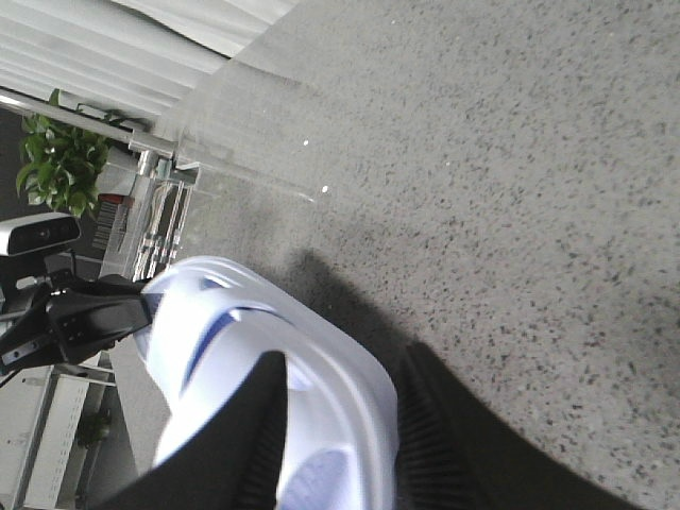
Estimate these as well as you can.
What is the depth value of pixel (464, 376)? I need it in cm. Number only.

24.2

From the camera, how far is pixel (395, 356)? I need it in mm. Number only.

289

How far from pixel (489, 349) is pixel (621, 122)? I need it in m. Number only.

0.107

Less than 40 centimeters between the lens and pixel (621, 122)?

yes

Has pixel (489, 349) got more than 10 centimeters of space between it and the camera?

yes

